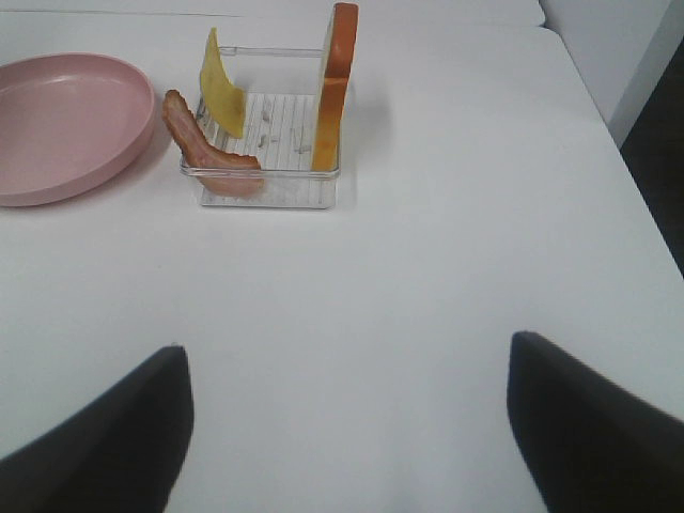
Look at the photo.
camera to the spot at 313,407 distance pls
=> 35.6 cm
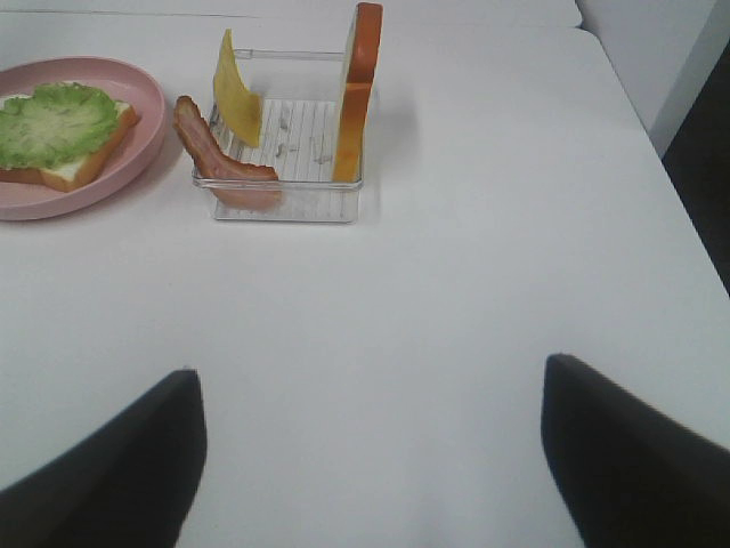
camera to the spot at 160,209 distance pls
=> 47.9 cm
